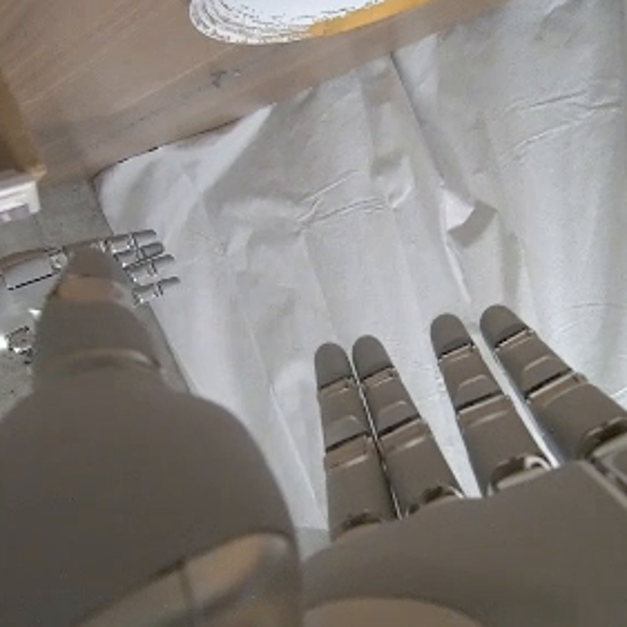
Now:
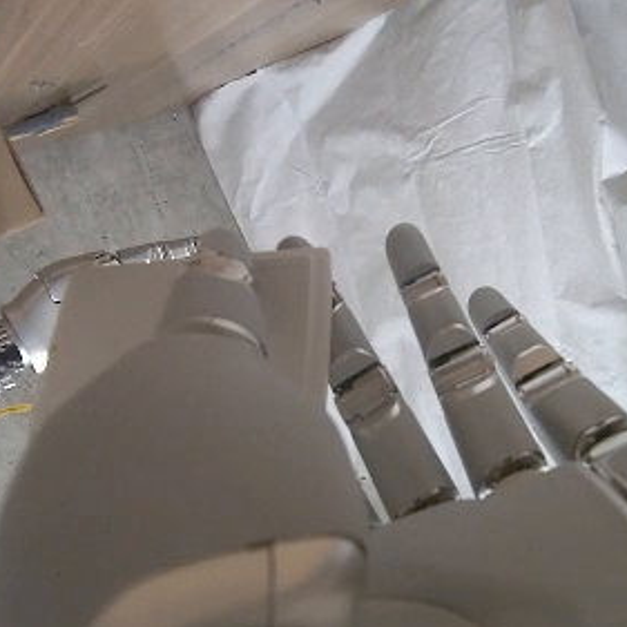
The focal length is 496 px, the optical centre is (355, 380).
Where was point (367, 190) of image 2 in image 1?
[262, 248]
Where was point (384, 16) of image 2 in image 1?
[270, 107]
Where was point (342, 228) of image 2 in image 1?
[242, 283]
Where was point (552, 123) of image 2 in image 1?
[407, 189]
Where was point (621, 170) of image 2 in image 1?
[460, 222]
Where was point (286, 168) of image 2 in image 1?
[187, 232]
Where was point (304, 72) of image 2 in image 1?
[201, 150]
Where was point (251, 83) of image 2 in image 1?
[153, 158]
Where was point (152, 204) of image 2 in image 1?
hidden
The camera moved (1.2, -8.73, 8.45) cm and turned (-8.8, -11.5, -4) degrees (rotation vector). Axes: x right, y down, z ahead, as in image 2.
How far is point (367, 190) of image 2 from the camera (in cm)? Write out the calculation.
In image 1: (262, 248)
Lens distortion: small, but non-square pixels can throw off triangulation
Estimated depth ≈ 81.8 cm
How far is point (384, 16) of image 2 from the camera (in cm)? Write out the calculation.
In image 1: (270, 107)
Lens distortion: small, but non-square pixels can throw off triangulation
Estimated depth ≈ 67.4 cm
